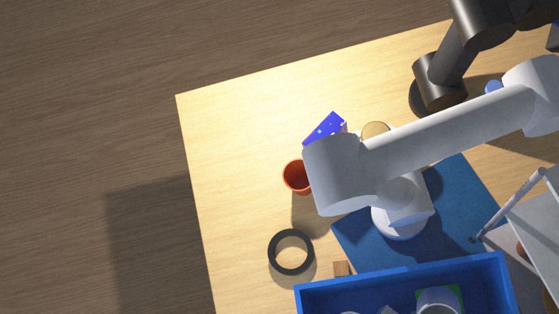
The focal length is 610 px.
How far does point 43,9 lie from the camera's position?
268.3 cm

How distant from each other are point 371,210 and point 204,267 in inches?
41.92

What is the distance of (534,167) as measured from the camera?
134.3 cm

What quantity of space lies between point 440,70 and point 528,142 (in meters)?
0.302

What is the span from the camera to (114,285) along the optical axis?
227.0 cm

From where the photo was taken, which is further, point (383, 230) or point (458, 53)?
point (383, 230)

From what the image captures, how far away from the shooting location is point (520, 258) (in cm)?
127.9

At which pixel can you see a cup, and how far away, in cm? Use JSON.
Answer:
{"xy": [296, 177], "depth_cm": 140.9}

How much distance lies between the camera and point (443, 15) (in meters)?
2.400

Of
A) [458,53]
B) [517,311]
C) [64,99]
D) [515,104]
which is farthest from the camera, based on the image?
[64,99]

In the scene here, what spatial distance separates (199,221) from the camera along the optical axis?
1416 millimetres

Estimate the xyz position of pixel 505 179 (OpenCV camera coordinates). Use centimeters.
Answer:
(49.5, 4.9, 134.5)

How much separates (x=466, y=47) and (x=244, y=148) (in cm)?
58.6

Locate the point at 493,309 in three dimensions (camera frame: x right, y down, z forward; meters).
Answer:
(0.423, 0.301, 1.210)

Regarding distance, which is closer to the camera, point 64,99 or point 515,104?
point 515,104

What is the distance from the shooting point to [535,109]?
94.7cm

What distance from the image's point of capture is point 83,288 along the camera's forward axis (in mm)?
2284

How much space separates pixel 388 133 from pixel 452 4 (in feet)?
0.983

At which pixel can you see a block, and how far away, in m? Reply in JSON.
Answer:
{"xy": [340, 268], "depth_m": 1.306}
